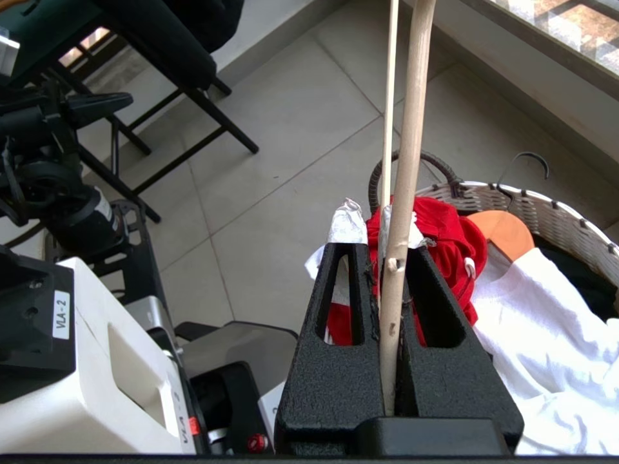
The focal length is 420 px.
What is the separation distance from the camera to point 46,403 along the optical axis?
0.887 feet

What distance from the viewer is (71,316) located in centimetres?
31.3

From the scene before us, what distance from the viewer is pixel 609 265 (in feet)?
1.382

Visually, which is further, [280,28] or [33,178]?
[280,28]

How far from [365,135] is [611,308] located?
0.803 metres

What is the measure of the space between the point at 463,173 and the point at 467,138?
0.326ft

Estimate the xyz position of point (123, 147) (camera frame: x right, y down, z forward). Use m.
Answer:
(-0.749, -0.344, 1.746)

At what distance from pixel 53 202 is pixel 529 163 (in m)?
0.876

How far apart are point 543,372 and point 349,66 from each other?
1.146m

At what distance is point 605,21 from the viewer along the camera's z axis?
608 mm

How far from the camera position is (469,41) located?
0.961 meters

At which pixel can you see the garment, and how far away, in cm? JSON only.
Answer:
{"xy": [451, 238], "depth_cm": 43.4}

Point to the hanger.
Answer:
[503, 233]

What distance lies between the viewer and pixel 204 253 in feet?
4.074

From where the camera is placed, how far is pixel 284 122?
134.4cm

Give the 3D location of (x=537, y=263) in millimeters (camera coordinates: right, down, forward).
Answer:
(247, 34, 435)

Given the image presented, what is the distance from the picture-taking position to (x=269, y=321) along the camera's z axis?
1.010 meters

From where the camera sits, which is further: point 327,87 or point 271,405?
point 327,87
